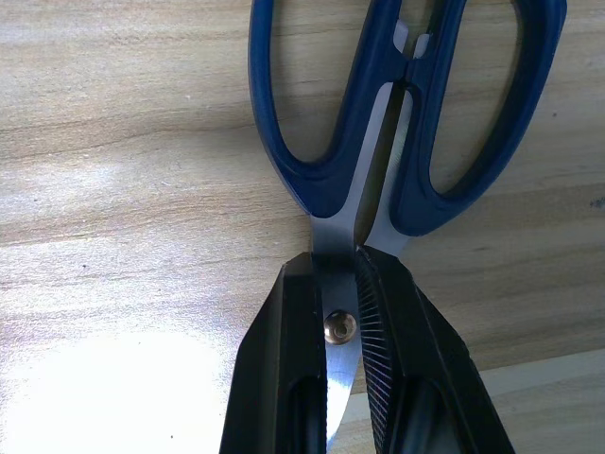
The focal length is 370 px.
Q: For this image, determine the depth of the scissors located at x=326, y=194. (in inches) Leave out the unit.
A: 4.0
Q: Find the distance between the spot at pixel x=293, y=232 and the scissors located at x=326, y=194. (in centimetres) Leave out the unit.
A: 1.6
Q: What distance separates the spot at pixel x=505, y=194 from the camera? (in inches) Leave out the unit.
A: 4.6
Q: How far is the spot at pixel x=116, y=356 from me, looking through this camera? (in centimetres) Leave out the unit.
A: 10.7
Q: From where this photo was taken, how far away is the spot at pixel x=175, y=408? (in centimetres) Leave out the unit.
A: 11.2
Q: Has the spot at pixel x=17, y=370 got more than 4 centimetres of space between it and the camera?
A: Yes.
